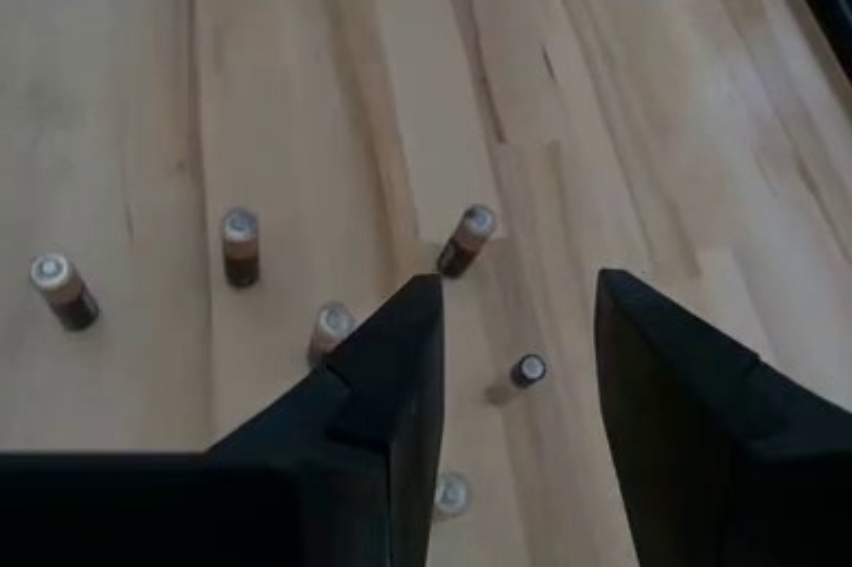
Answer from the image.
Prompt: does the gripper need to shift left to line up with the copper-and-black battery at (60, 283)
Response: Yes.

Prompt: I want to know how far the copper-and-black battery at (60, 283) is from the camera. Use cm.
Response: 24

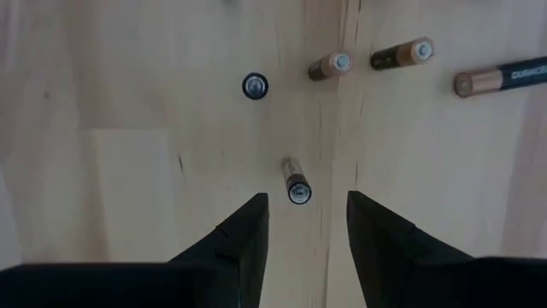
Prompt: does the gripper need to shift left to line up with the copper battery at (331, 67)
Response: No.

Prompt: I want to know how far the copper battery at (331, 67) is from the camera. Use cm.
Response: 10

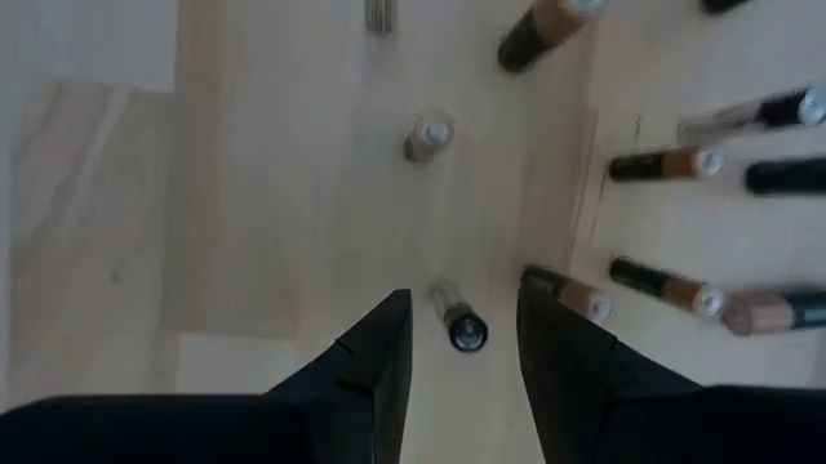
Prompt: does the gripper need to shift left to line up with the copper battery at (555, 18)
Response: No.

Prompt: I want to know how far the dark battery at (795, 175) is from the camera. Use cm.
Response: 14

